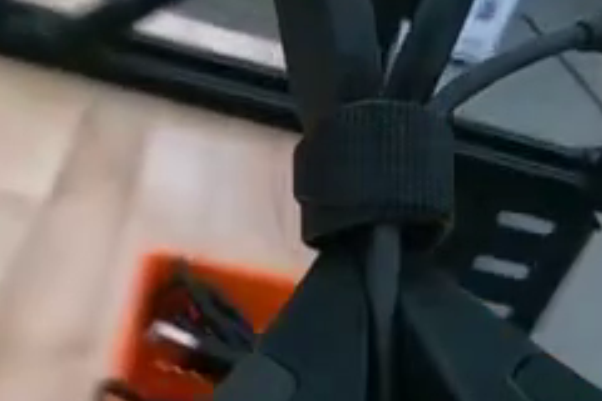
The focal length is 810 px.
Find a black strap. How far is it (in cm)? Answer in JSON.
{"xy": [374, 159], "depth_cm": 10.5}
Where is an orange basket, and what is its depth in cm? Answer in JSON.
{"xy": [257, 291], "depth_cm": 32.4}
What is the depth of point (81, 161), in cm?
49.7
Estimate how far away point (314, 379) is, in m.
0.07
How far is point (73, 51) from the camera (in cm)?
58.7
